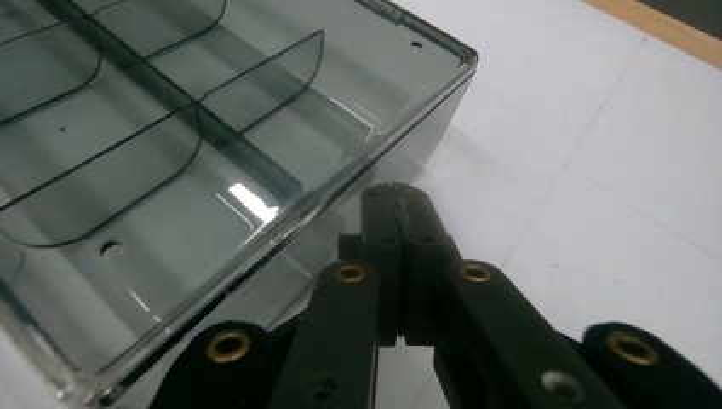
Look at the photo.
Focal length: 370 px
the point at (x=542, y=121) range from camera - 174 millimeters
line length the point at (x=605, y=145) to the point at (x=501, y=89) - 55 millimeters
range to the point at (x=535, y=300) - 124 millimeters
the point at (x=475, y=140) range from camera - 160 millimeters
